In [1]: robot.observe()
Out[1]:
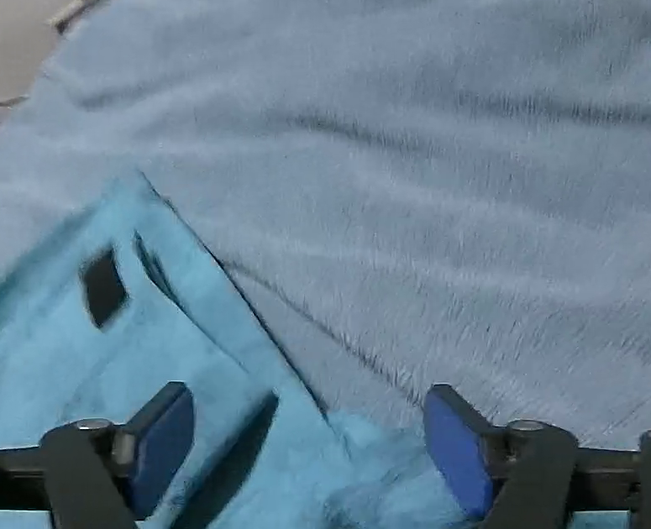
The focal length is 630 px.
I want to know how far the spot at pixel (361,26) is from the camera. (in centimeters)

about 32.5 centimetres

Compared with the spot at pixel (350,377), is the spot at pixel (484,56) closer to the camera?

no

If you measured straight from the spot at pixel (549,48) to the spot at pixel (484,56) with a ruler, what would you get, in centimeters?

about 3.1 centimetres

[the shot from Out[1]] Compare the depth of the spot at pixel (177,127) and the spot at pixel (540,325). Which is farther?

the spot at pixel (177,127)

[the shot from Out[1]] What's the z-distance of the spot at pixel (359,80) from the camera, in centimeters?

about 29.7 centimetres

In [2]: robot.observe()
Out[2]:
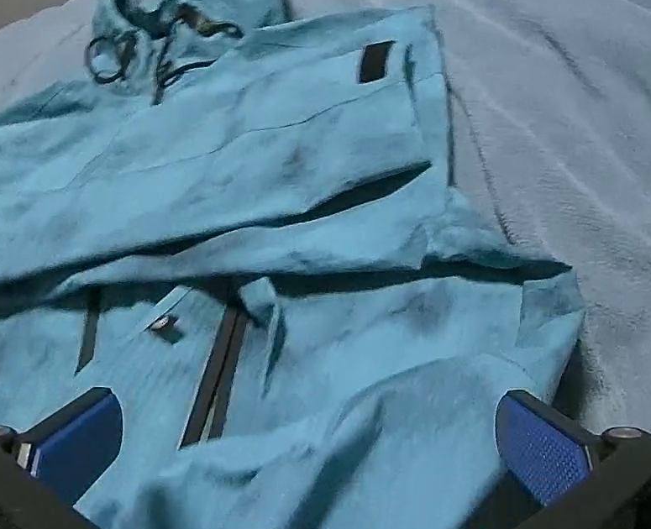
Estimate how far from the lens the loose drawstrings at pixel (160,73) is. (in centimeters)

about 65.9 centimetres

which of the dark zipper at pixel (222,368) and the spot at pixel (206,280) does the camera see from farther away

the spot at pixel (206,280)

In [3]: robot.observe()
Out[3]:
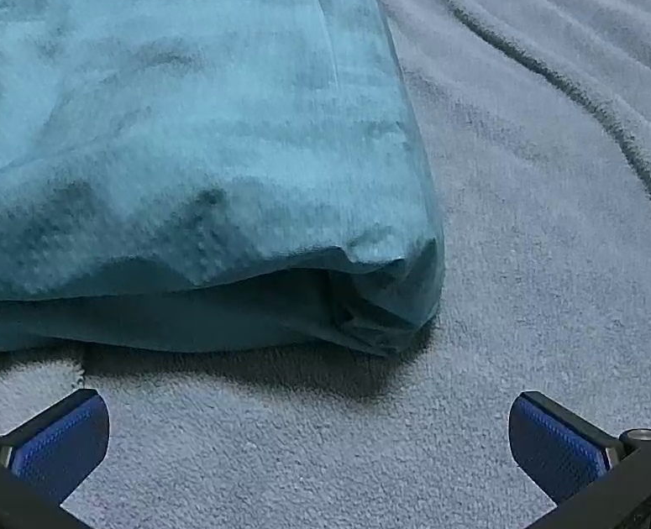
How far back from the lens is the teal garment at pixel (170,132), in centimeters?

about 21.2 centimetres

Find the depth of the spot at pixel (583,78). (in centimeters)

about 37.2 centimetres

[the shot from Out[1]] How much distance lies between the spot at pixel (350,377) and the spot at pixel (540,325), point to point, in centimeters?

about 6.3 centimetres

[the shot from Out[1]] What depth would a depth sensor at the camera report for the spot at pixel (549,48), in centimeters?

about 24.3 centimetres

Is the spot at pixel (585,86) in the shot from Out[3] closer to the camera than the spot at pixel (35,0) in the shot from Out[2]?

yes

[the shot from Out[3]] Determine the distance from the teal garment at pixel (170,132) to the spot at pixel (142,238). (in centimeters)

about 4.1 centimetres

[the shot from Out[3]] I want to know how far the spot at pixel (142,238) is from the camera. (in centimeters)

about 20.0 centimetres

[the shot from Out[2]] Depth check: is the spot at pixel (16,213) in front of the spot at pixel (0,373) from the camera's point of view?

no

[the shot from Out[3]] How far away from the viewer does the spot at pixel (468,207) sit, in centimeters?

about 28.8 centimetres

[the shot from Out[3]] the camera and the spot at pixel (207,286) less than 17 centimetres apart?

no

